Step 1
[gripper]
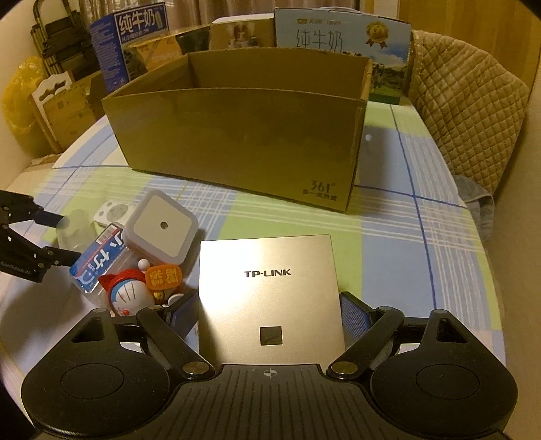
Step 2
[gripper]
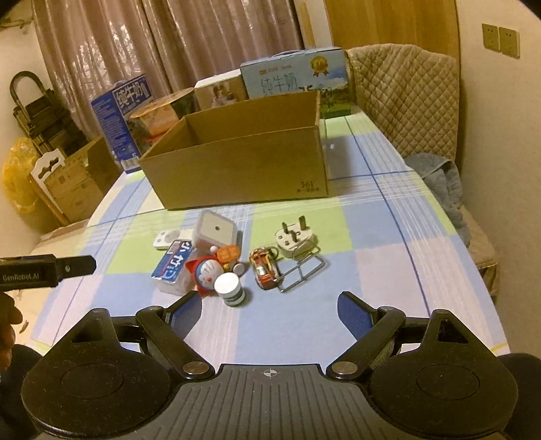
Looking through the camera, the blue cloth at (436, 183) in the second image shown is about 683 millimetres away.
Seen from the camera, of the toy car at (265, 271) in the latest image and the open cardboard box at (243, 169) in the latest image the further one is the open cardboard box.
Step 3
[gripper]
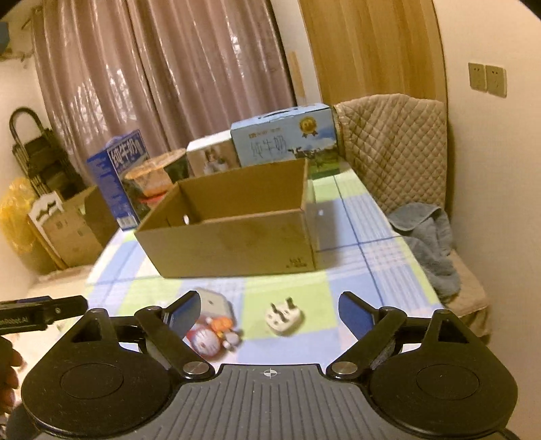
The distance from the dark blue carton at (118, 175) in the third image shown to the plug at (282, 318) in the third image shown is 626 millimetres.
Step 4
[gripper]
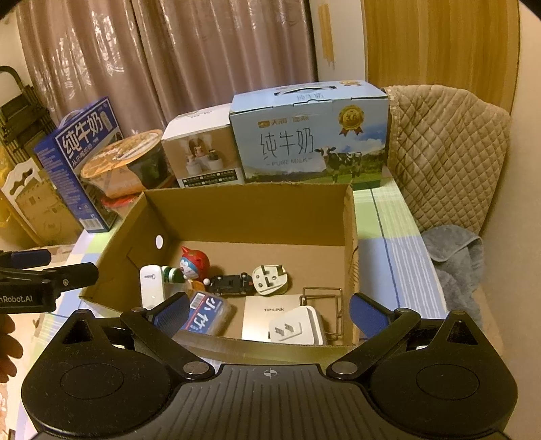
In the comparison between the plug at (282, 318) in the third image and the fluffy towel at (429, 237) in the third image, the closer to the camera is the plug.
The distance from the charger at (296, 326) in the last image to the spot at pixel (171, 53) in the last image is 1401 millimetres.
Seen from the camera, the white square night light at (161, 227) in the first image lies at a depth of 218 millimetres.
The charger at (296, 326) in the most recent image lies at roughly 274 millimetres from the camera.
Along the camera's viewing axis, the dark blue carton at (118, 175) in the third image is 640 millimetres out.
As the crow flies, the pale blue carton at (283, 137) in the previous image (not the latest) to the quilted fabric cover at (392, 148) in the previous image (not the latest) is 379 millimetres.
